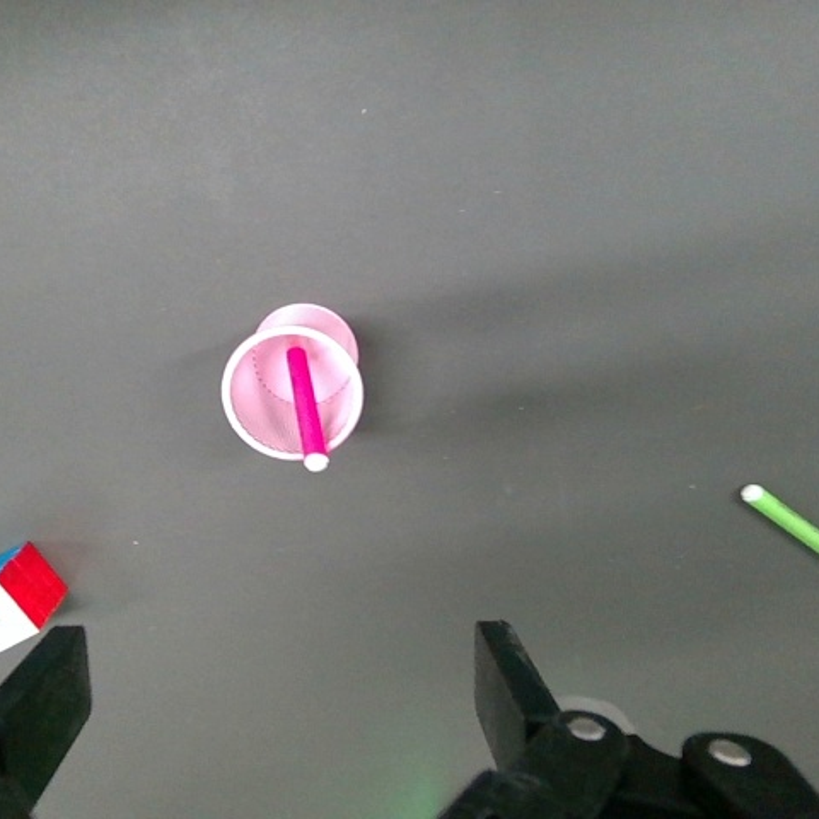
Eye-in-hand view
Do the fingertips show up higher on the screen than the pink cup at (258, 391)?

No.

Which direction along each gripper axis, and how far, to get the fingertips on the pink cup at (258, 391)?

Move 4.0cm left, 5.2cm up and 33.2cm forward.

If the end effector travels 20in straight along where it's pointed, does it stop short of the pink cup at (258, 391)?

no

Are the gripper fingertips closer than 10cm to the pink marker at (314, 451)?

no

